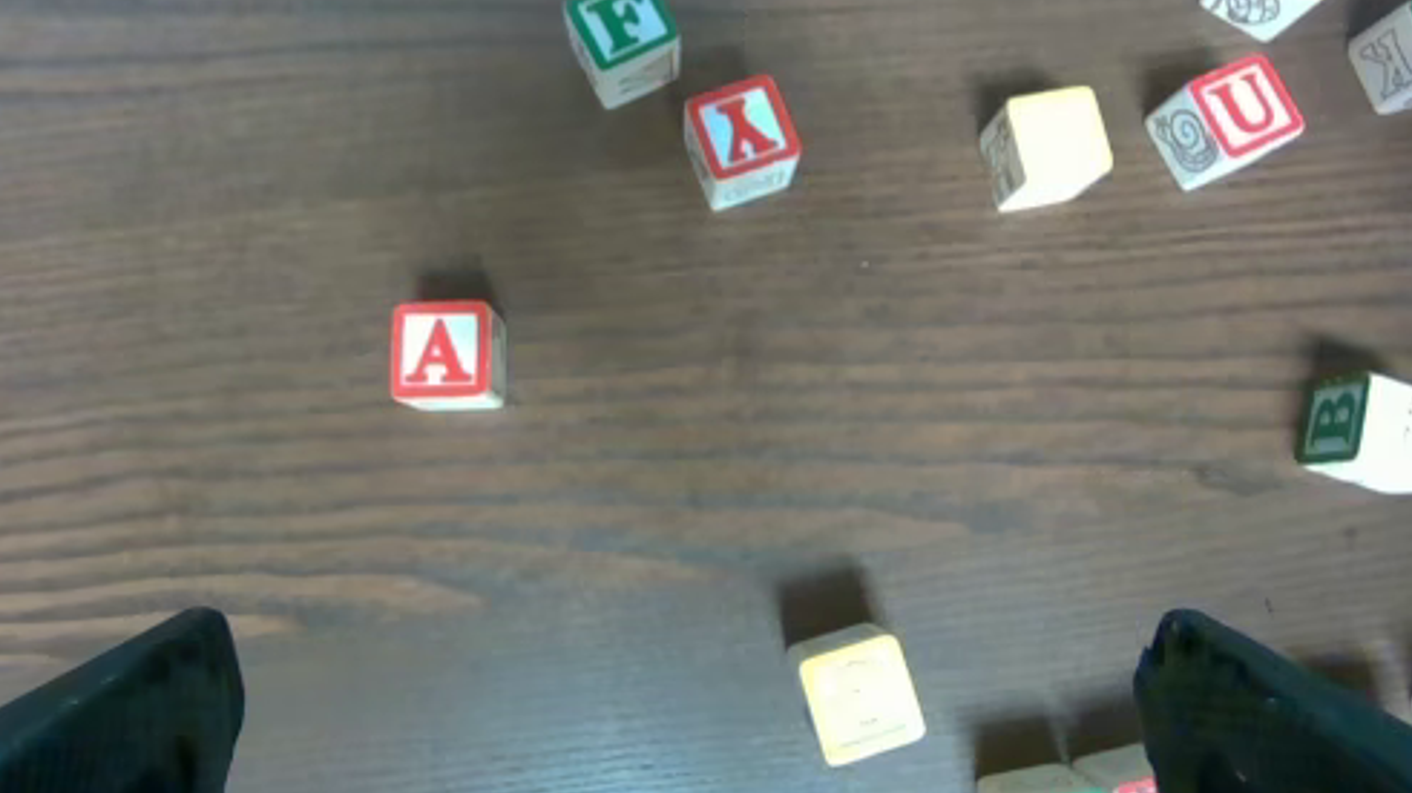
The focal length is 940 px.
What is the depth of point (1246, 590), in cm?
30.7
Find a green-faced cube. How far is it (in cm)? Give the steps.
Pixel: (622, 27)
Edges: (579, 61), (671, 14)
Apparent size = sqrt((671 - 579)^2 + (61 - 14)^2) = 103 px
Physical size ≈ 3.4 cm
Distance = focal length * physical size / apparent size = 940 * 3.4 / 103 = 31.0 cm
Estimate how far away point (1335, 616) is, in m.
0.306
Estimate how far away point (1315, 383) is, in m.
0.320
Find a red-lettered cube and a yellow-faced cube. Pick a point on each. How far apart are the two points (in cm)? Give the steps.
Red-lettered cube: at (450, 349), depth ≈ 28.7 cm
Yellow-faced cube: at (852, 662), depth ≈ 27.3 cm
Offset in the image plane ≈ 15.2 cm
Depth offset = 28.7 - 27.3 = 1.4 cm
Straight-line distance = sqrt(offset in the image plane^2 + depth offset^2) = sqrt(15.2^2 + 1.4^2) = 15.3 cm
